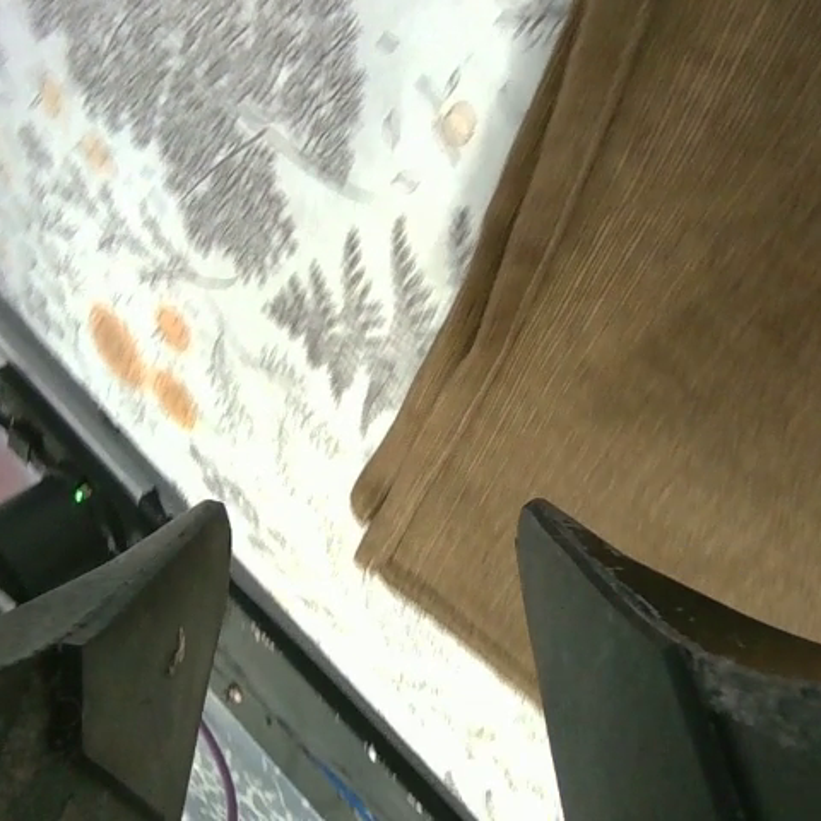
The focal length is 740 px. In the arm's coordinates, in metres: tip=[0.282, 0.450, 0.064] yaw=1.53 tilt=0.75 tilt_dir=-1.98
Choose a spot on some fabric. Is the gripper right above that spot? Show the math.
Fabric: pixel (760, 360)
Spot straight below the gripper: (520, 395)
Gap right in the image ≈ 0.050 m
Gap up in the image ≈ 0.029 m
Image right, in the arm's axes = (cos(yaw), sin(yaw)) = (cos(1.53), sin(1.53)) = (0.041, 0.999)
Image up, in the arm's axes = (-sin(yaw), cos(yaw)) = (-0.999, 0.041)
Move = gap right × image right + gap up × image up = 0.050 × (0.041, 0.999) + 0.029 × (-0.999, 0.041) = (-0.027, 0.051) m
Target = tip + move = (0.282, 0.450) + (-0.027, 0.051) = (0.255, 0.501) m
Length of the move = √((-0.027)² + 0.051²) = 0.058 m
Lined up (within 0.02 m)? 0.058 ≥ 0.02, so no
